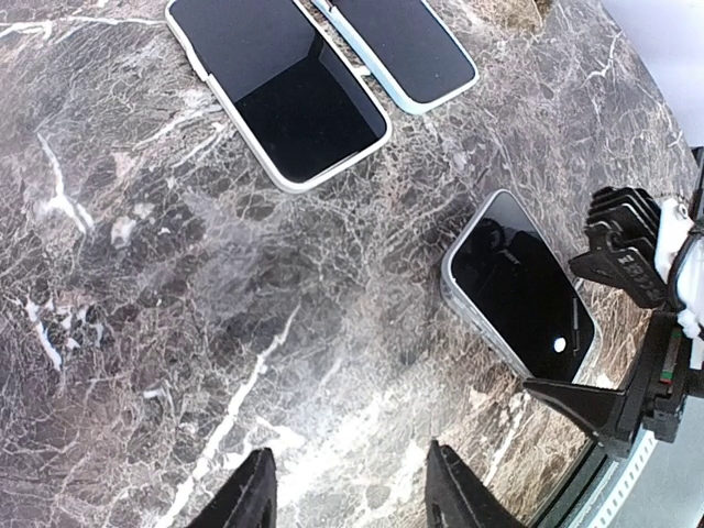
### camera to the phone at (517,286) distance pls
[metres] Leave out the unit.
0.209

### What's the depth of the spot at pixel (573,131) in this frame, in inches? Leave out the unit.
10.7

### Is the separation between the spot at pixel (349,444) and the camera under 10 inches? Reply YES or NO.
YES

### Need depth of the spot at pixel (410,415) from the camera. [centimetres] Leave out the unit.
20.2

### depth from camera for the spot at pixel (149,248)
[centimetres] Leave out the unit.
17.1

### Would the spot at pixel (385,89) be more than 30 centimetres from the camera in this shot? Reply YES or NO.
NO

